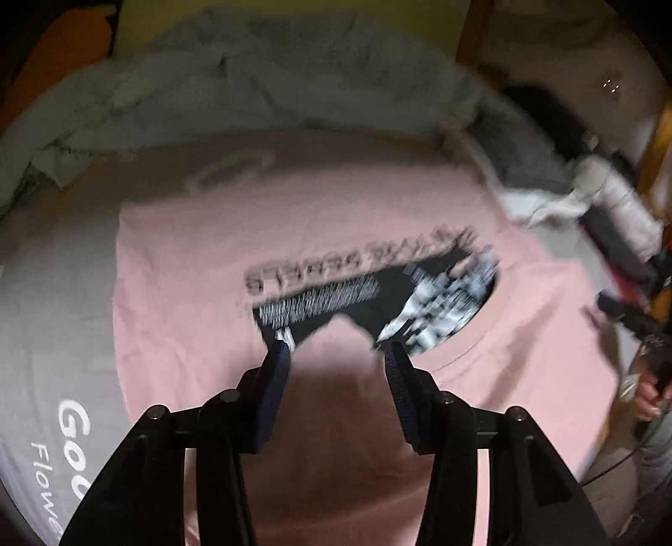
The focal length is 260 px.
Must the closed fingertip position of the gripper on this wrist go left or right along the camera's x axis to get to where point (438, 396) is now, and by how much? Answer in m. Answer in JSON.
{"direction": "right", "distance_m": 0.036}

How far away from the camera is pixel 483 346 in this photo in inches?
6.45

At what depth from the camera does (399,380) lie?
0.095 meters

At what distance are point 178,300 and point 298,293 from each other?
86 mm

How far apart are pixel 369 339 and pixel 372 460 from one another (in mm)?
74

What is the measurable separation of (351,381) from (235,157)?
0.309 m

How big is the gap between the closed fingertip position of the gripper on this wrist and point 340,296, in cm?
5.2

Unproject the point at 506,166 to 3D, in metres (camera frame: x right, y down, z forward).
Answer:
(0.234, -0.156, 0.270)

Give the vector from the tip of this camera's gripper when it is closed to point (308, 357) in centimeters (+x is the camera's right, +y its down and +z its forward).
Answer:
(-1.5, 1.0, 1.5)

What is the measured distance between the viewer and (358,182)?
281mm

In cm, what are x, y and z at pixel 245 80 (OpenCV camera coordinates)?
(-15.5, -34.7, 32.7)

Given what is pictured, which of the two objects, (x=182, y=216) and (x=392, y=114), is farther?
(x=392, y=114)

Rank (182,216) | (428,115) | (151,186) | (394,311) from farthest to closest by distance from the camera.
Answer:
(428,115), (151,186), (182,216), (394,311)

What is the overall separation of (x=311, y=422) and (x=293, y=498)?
44 millimetres

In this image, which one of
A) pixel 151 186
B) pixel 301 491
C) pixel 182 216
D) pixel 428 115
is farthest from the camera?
pixel 428 115

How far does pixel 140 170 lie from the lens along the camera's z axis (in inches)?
10.17

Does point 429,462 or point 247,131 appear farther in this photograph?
point 247,131

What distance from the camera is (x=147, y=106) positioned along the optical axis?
290mm

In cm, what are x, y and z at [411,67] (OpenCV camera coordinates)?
(20.2, -56.0, 48.2)

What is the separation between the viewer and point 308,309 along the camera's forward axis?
0.166 meters

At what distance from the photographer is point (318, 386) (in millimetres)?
135

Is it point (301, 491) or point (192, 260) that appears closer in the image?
point (301, 491)

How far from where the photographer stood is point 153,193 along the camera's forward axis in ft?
0.757

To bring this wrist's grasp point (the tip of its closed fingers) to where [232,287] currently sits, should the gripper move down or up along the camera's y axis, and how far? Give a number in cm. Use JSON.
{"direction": "up", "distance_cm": 3.0}

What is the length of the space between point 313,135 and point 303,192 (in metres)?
0.180

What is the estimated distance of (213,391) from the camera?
4.90 inches

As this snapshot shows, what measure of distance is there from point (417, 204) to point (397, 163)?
111 millimetres
